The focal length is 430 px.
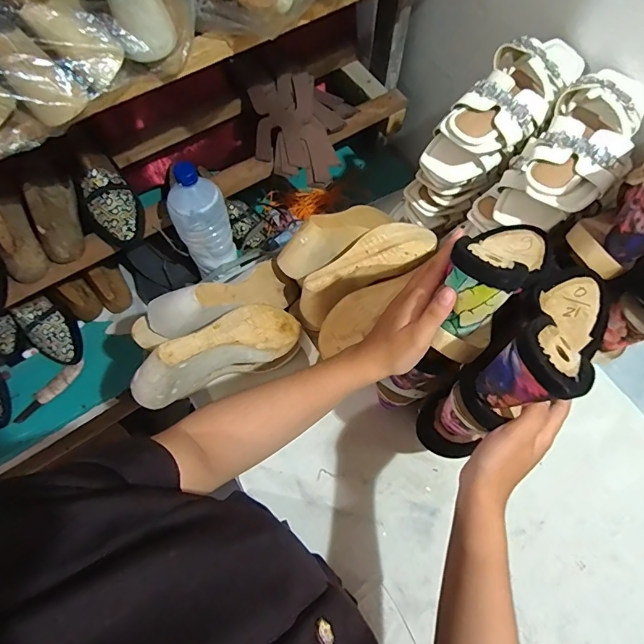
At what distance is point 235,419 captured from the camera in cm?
40.2

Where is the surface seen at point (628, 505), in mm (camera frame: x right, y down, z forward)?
(419, 250, 587)

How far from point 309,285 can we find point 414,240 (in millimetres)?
167

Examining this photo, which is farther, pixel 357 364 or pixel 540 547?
pixel 540 547

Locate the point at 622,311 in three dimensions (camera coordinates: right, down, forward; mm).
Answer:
(345, -12, 493)

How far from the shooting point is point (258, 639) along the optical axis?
235mm

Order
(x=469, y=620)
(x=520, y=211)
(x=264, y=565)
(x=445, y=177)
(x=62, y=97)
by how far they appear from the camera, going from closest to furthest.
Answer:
1. (x=264, y=565)
2. (x=469, y=620)
3. (x=62, y=97)
4. (x=520, y=211)
5. (x=445, y=177)

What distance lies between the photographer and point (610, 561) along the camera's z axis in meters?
0.556

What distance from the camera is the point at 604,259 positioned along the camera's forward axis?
471 mm

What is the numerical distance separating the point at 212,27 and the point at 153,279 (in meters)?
0.471

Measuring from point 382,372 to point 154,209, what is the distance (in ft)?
1.675

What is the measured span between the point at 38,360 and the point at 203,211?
0.440 metres

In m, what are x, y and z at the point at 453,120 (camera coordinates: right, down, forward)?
(0.167, -0.256, 0.546)

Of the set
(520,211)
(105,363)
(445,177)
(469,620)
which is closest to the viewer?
(469,620)

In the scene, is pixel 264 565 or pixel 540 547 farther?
pixel 540 547

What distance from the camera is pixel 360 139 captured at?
1.020 m

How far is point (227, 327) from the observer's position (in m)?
0.546

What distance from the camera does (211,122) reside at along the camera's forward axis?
81.7 centimetres

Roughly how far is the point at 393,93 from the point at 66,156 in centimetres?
63.6

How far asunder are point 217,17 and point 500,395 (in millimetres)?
537

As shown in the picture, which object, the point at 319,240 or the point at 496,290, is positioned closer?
the point at 496,290

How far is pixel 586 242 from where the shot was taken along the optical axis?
0.484m

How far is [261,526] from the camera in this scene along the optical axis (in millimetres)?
308
